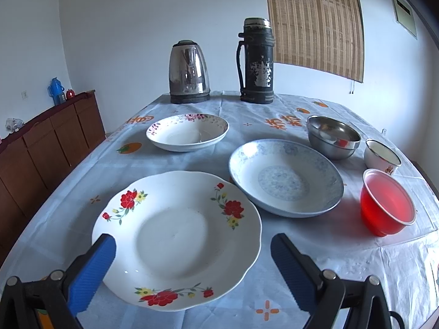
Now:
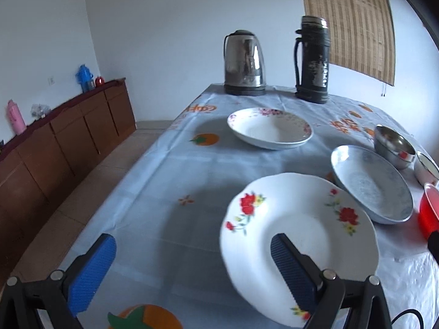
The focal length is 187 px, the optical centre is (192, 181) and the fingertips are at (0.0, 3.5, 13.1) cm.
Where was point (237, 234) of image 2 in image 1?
[112, 223]
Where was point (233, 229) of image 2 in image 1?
[108, 219]
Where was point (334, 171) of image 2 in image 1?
[230, 165]
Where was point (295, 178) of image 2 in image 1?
[179, 175]
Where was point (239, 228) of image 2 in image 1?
[115, 218]
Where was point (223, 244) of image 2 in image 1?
[95, 231]
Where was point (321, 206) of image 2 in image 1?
[206, 200]
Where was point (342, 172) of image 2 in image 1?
[252, 167]
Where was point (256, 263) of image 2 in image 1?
[125, 249]
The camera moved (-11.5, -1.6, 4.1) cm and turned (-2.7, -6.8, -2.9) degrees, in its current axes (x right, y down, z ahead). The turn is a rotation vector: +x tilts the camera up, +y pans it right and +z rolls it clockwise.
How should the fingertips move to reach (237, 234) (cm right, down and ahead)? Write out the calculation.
In image 1: (112, 223)
Lens distortion: too large to triangulate
Depth ≈ 17.0 cm
Right of the camera ≈ 4.4 cm
Down from the camera ≈ 5.0 cm
Offset = (right, down, depth) - fingertips = (4.4, 5.0, 17.0) - (0.0, 3.5, 13.1) = (4.4, 1.5, 3.9) cm
Would closing now pinch that exact spot? no
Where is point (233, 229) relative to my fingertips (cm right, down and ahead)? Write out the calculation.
In image 1: (108, 219)
Lens distortion: too large to triangulate
Depth ≈ 17.1 cm
Right of the camera ≈ 3.9 cm
Down from the camera ≈ 4.6 cm
Offset = (right, down, depth) - fingertips = (3.9, 4.6, 17.1) - (0.0, 3.5, 13.1) = (3.9, 1.1, 4.0) cm
Would closing now pinch that exact spot? no
